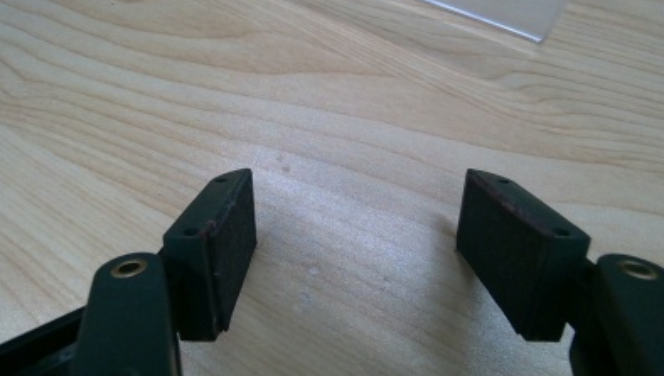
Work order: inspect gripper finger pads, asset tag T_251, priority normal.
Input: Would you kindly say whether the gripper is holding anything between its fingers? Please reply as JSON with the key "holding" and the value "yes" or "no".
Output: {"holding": "no"}
Input: what depth is the surface at [91, 359] at
Output: 4.6 cm.
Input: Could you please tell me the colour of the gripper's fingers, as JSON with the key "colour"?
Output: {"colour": "black"}
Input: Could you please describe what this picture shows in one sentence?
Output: Two dark gripper fingers are held apart over a light surface with a wood-grain pattern, and the corner of a clear, flat object is visible at the top.
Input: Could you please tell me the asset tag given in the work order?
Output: The asset tag is T_251.
Input: What's the as-the-crow-flies distance from the surface at [150, 145] to the spot @ [494, 2]?
Output: 16.0 cm.
